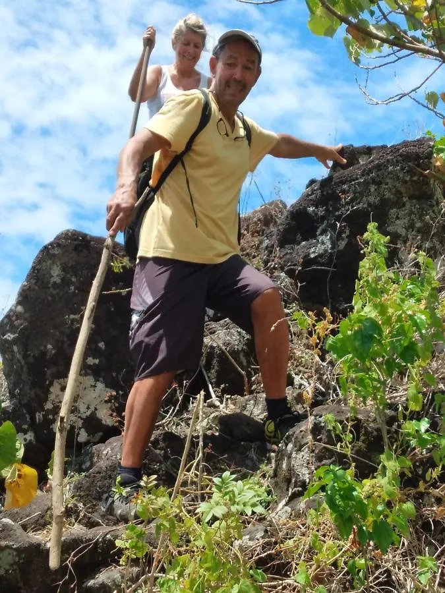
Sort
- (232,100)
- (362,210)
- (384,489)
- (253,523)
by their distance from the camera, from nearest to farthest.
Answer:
(384,489) < (253,523) < (232,100) < (362,210)

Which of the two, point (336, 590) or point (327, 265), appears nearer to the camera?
point (336, 590)

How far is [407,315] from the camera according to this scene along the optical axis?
2.33m

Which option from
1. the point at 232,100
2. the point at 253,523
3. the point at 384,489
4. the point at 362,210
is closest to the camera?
the point at 384,489

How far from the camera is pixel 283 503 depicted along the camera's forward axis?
117 inches

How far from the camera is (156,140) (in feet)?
11.2

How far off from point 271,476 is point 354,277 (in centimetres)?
179

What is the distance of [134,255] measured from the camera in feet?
12.4

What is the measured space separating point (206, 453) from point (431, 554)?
55.2 inches

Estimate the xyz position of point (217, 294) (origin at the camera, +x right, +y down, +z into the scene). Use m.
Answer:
(-0.03, -0.01, 3.55)

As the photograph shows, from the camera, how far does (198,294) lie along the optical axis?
3.43 metres

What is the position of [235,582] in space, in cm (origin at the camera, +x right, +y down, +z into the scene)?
(4, 86, 212)

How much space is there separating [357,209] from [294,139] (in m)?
0.77

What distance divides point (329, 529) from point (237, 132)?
2.14 m

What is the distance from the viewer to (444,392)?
2965 mm

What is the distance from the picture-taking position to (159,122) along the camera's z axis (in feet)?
11.2

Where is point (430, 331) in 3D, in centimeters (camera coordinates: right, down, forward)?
(75, 12, 254)

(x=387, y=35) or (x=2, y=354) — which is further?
(x=2, y=354)

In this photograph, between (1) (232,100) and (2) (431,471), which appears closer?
(2) (431,471)

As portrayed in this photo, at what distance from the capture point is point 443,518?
259 centimetres

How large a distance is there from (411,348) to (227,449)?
5.35 ft

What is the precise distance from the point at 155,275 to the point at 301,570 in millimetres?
1632

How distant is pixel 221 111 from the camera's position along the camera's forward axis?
3.69 meters
